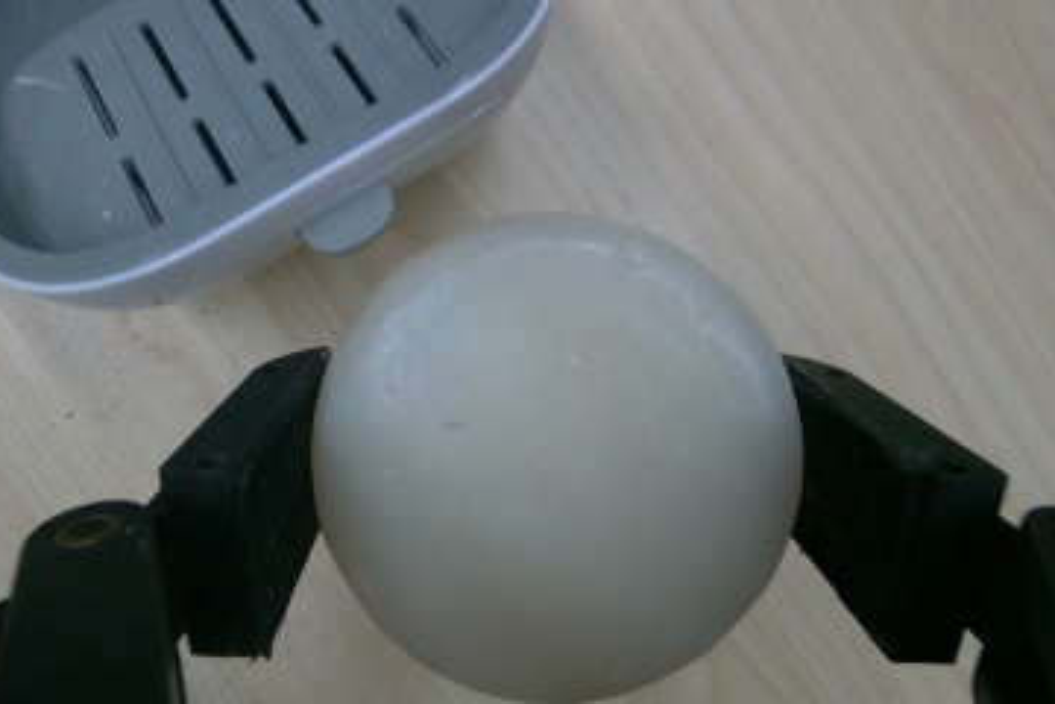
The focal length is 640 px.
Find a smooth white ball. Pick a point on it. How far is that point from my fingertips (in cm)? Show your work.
Where the fingertips would meet: pixel (538, 388), depth: about 11.2 cm
Smooth white ball: pixel (555, 435), depth: about 7.5 cm
Ahead = object depth - fingertip depth = 7.5 - 11.2 = -3.7 cm
Right of the fingertips: about -0.1 cm
Down from the fingertips: about 0.3 cm
Straight-line distance = sqrt(ahead^2 + right^2 + down^2) = sqrt((-3.7)^2 + (-0.1)^2 + 0.3^2) = 3.7 cm
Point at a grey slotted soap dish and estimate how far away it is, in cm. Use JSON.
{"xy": [159, 136], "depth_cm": 12.9}
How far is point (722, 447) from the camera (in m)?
0.08
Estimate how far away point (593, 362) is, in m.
0.07
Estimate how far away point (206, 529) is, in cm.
6.5
